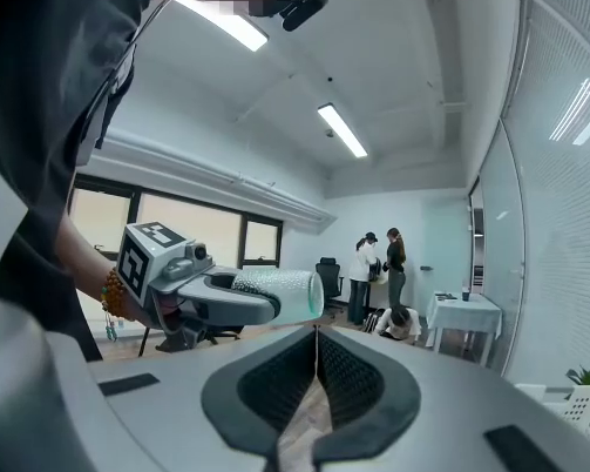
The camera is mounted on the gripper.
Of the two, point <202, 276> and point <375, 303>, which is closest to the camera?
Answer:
point <202, 276>
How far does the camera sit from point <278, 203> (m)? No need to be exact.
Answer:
3.4 m
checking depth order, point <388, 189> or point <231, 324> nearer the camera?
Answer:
point <231, 324>
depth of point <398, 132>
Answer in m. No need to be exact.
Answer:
2.7 m
